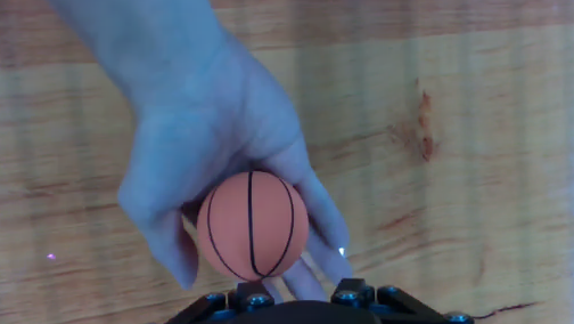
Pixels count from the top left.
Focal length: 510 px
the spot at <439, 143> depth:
38.8 cm
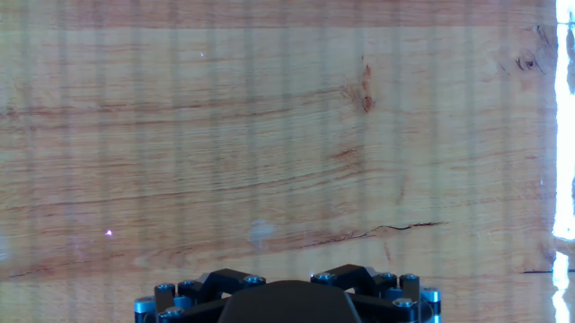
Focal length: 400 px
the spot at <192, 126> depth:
44.8 cm
